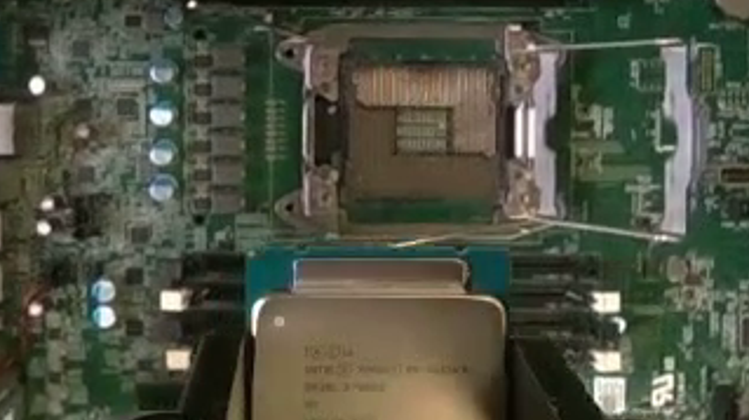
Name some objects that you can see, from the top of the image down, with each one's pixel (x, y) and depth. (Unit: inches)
1. metal cpu socket: [407, 127]; 13.1 in
2. black ram slot: [198, 261]; 13.1 in
3. black ram slot: [585, 266]; 13.0 in
4. black ram slot: [210, 285]; 13.0 in
5. black ram slot: [576, 292]; 12.9 in

